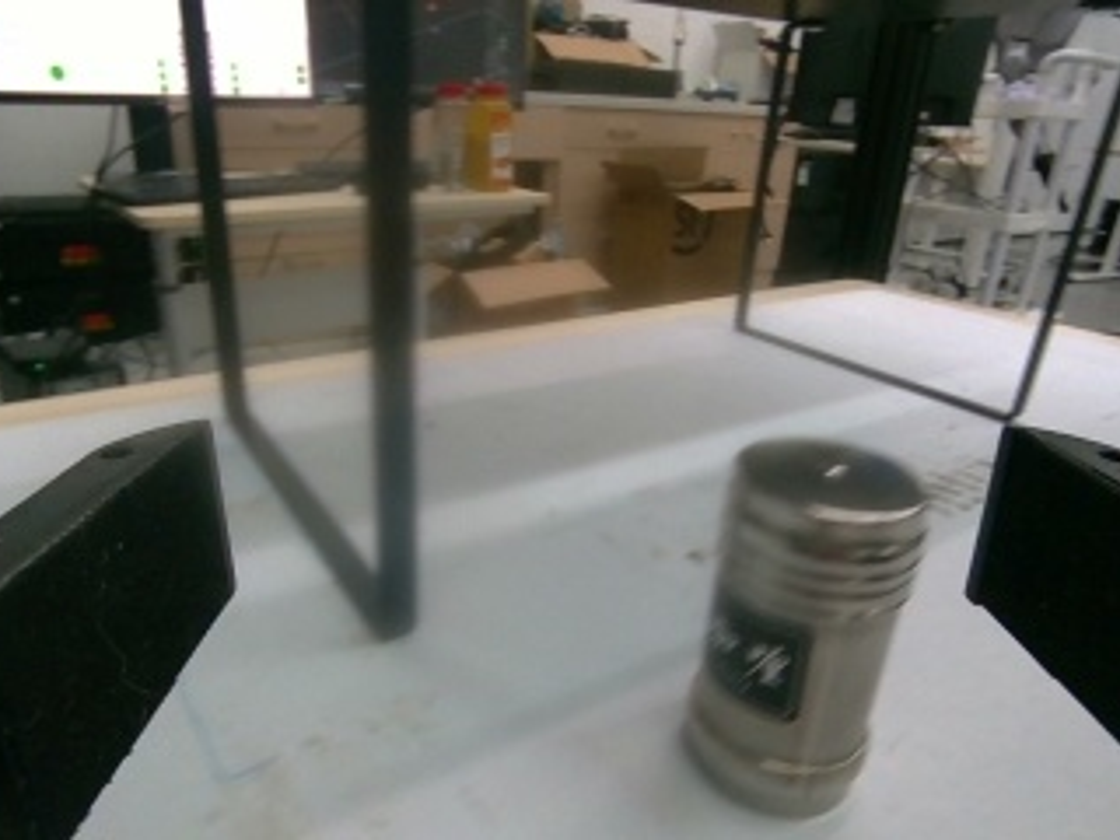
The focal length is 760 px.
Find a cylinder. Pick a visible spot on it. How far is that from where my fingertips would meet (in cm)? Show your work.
Where the fingertips would meet: pixel (587, 471), depth ~ 11.4 cm
Cylinder: pixel (806, 621), depth ~ 15.4 cm
Ahead = object depth - fingertip depth = 15.4 - 11.4 = 4.0 cm
Right of the fingertips ~ 4.8 cm
Down from the fingertips ~ 3.3 cm
Straight-line distance = sqrt(ahead**2 + right**2 + down**2) = sqrt(4.0**2 + 4.8**2 + 3.3**2) = 7.1 cm
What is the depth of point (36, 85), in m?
1.311
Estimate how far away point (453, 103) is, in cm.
159.7
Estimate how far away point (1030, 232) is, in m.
2.558
